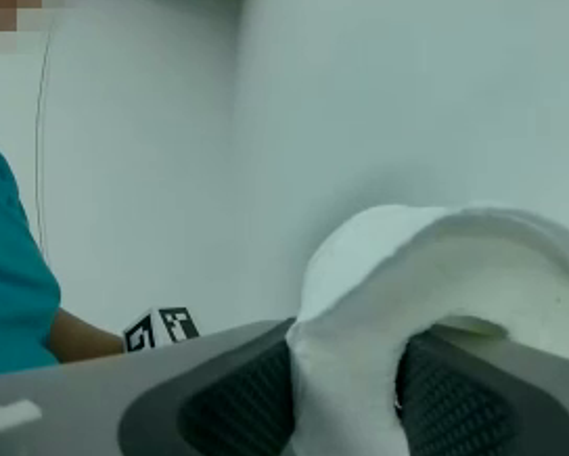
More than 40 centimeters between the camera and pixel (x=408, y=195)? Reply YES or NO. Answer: NO
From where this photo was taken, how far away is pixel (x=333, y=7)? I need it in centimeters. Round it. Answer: 43
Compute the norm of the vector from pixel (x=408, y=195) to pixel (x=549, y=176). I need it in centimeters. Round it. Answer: 14
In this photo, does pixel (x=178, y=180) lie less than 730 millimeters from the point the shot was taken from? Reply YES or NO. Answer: NO
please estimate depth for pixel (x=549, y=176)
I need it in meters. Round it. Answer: 0.15
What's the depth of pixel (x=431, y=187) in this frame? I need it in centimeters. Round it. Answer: 26
